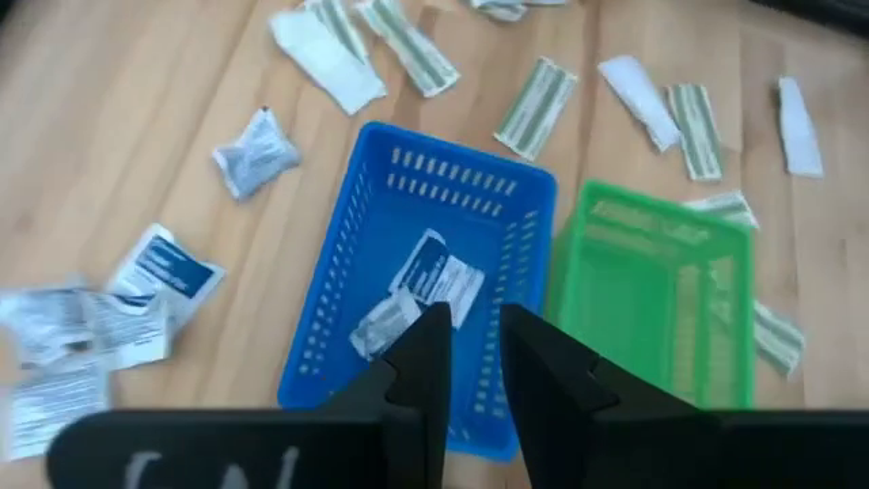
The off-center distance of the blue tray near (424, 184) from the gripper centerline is 2.0 centimetres to the left.
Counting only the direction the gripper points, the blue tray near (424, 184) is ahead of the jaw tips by 17.3 centimetres.
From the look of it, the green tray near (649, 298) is 30.0 centimetres from the camera.
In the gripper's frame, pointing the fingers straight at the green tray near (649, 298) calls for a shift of 13.4 centimetres to the right and 7.8 centimetres down.
